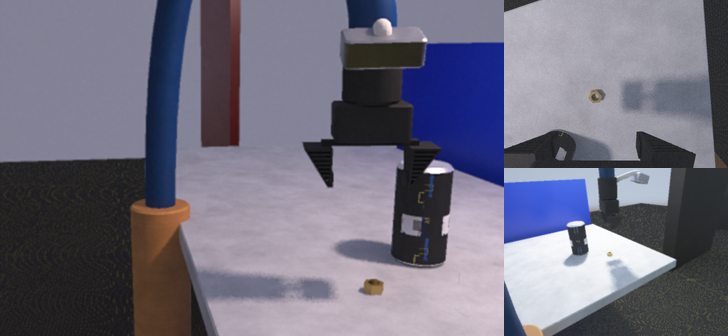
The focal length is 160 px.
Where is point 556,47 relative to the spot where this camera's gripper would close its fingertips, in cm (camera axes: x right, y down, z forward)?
(-7.4, -10.8, 8.6)

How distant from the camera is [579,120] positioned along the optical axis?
278 mm

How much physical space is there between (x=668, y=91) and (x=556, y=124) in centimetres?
20.3

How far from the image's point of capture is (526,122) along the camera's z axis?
0.910ft

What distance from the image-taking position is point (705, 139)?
297mm

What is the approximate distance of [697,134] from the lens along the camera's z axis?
29.3 cm

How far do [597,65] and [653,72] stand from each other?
8.9 cm

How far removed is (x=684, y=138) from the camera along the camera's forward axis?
0.967ft

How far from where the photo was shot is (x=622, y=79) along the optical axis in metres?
0.26

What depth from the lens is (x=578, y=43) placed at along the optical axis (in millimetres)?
235

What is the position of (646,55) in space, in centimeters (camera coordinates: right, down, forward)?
(4.7, -4.3, 24.3)

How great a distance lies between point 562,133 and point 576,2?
0.21m

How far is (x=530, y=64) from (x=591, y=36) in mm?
108

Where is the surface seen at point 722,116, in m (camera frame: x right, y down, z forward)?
(0.703, 0.218, 1.099)

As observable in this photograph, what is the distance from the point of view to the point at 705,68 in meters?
0.25

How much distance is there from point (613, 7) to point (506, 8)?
0.92 m

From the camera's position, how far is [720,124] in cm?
111.9

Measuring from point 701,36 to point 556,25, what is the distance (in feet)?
0.69

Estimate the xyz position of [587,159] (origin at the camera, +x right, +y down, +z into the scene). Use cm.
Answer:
(-5.6, 14.8, 30.7)
